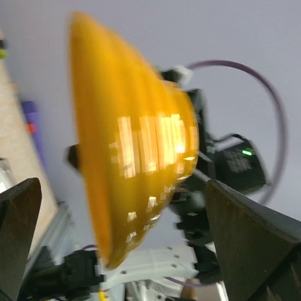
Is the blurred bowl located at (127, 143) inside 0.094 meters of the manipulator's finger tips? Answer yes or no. yes
